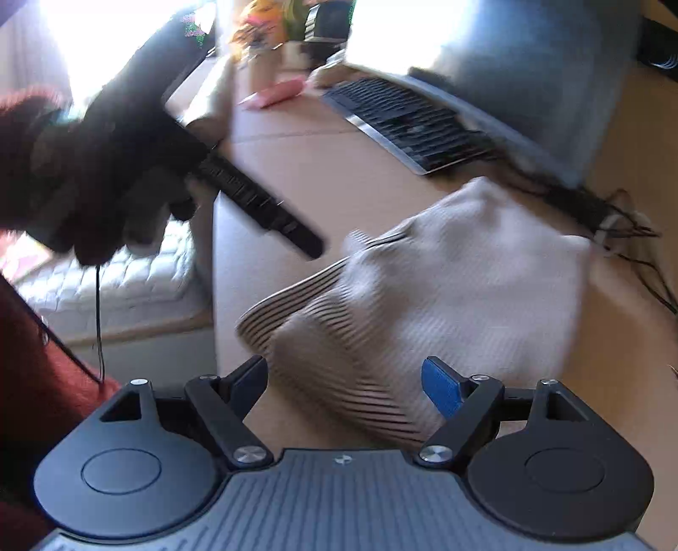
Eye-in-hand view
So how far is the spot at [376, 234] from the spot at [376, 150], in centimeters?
22.4 cm
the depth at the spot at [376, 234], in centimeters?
32.9 cm
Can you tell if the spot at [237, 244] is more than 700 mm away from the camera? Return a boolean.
False
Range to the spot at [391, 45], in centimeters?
48.7 cm
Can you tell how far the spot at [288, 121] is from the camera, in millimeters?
564 mm
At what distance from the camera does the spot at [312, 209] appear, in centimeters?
35.3 cm
